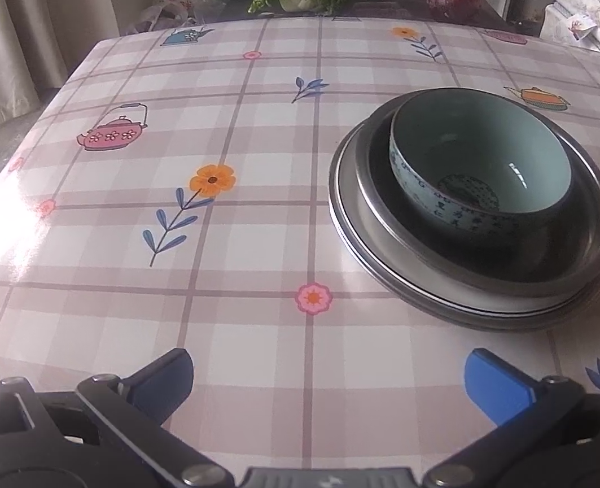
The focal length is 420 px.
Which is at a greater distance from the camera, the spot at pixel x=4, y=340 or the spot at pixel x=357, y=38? the spot at pixel x=357, y=38
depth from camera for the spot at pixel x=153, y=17 approx. 158.9 centimeters
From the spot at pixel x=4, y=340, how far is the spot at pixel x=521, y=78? approx. 56.2 centimeters
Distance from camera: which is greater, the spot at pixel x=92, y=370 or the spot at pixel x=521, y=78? the spot at pixel x=521, y=78
